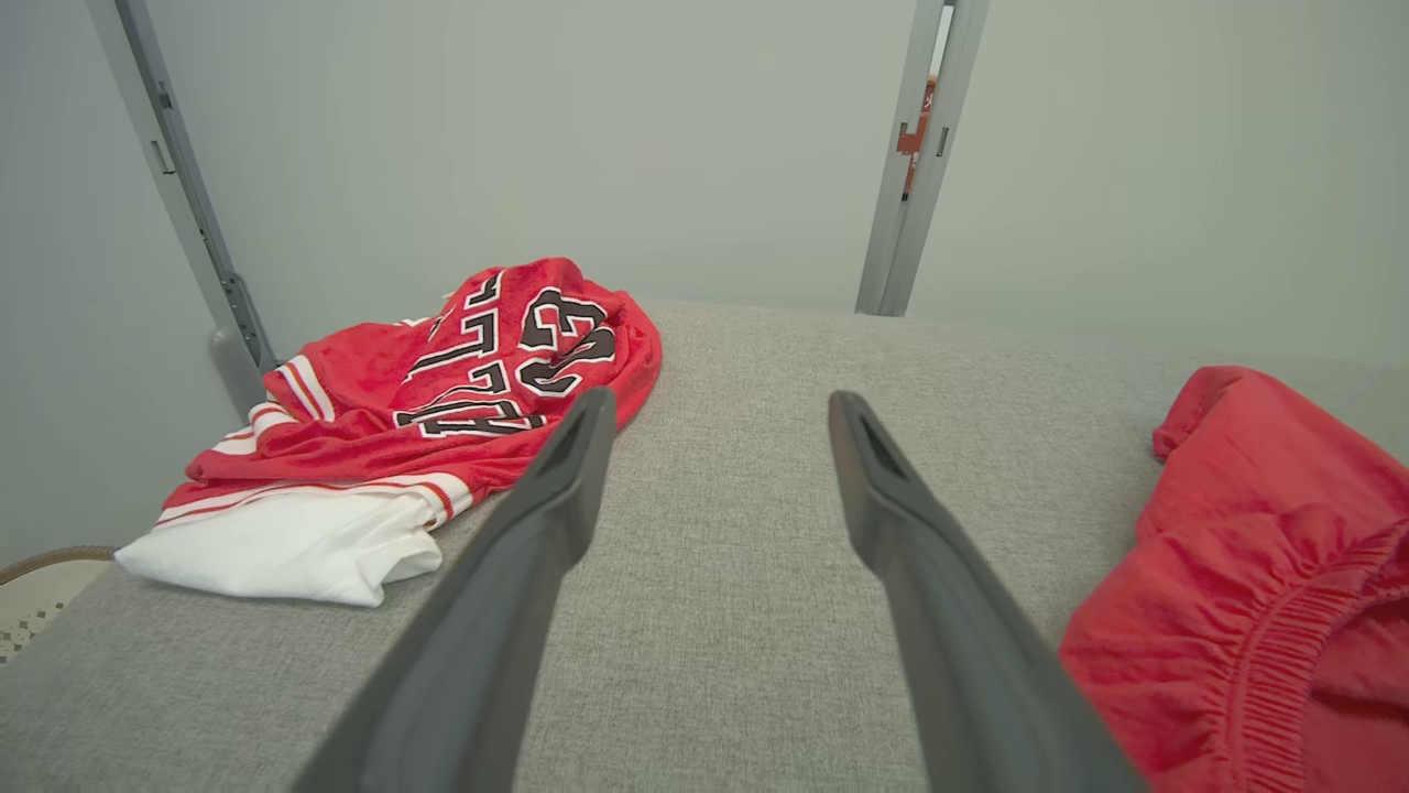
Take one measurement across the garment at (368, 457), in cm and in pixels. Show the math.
Physical size ~ 25.7 cm
Edge pixels: (199, 587), (596, 284)
Size in the image = sqrt((596 - 199)**2 + (587 - 284)**2) = 499 px
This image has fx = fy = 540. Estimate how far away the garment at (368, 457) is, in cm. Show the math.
Distance from the camera = focal length * physical size / size in the image = 540 * 25.7 / 499 = 27.8 cm
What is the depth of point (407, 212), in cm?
74.8
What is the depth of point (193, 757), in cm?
16.7
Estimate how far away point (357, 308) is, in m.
0.828
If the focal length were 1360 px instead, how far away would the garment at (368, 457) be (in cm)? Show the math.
Distance from the camera = focal length * physical size / size in the image = 1360 * 25.7 / 499 = 70.0 cm
